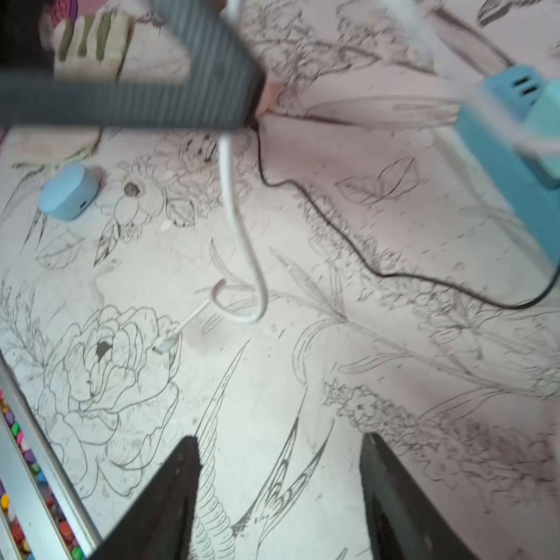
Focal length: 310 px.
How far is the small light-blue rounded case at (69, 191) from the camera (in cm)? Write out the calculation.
Physical span ~ 5.7 cm
Edge pixels: (47, 214), (89, 171)
Apparent span = sqrt((89 - 47)**2 + (214 - 171)**2) = 60 px
Distance from the camera = focal length * physical span / apparent span = 310 * 5.7 / 60 = 29.4 cm
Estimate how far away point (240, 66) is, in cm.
6.7
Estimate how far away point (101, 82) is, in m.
0.064
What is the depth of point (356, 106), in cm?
29.2
